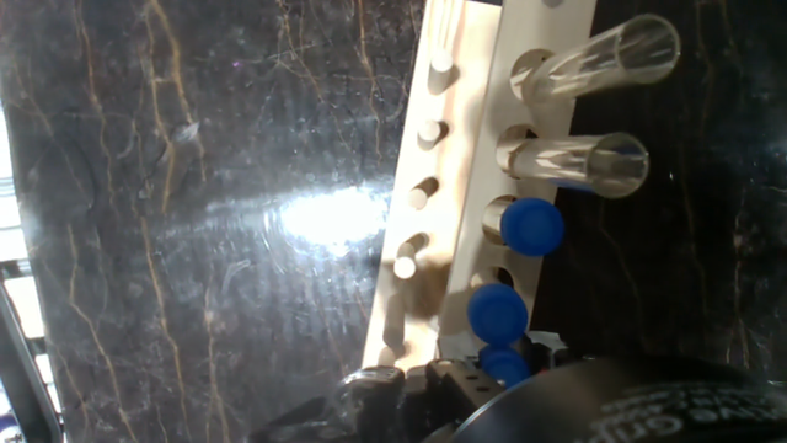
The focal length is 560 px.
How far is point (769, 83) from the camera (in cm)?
30.4
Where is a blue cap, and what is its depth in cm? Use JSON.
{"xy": [531, 222], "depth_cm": 19.4}
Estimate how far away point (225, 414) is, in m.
0.313
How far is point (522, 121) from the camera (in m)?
0.221
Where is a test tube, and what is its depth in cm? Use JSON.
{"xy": [599, 165], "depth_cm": 14.5}
